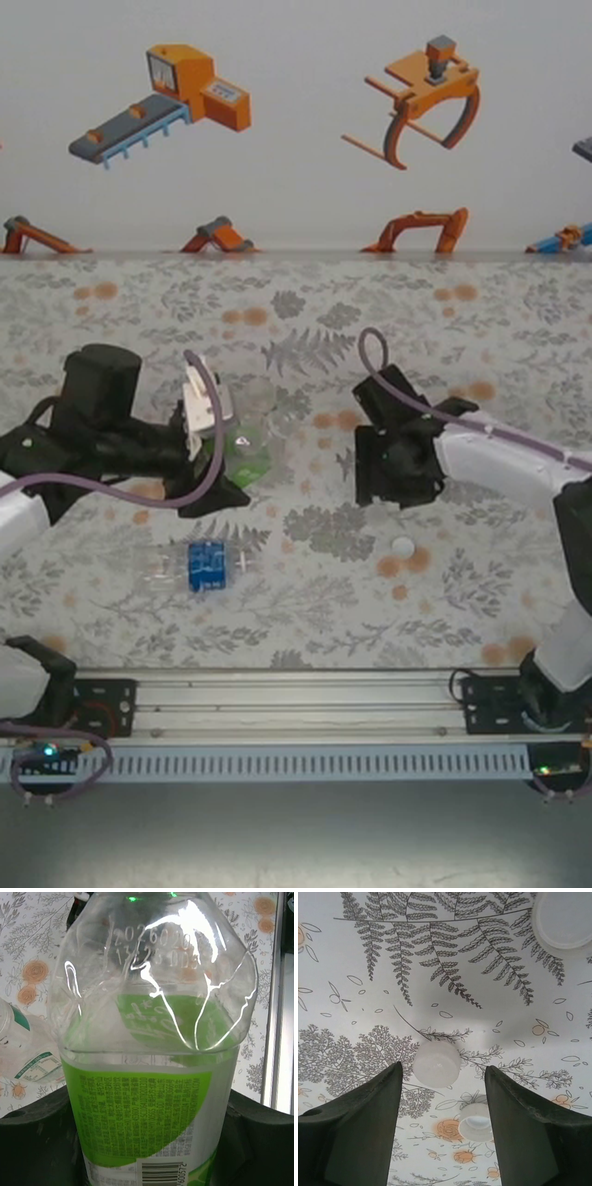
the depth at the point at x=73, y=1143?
8.3 centimeters

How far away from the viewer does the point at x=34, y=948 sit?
38.5 centimeters

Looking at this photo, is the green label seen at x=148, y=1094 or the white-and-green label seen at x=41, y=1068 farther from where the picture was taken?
the white-and-green label

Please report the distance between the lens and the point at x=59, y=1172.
7.3 centimeters

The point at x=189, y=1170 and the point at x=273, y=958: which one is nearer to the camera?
the point at x=189, y=1170

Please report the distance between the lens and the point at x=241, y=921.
41.4 centimeters

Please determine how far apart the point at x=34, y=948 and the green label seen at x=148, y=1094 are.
40.4 centimeters

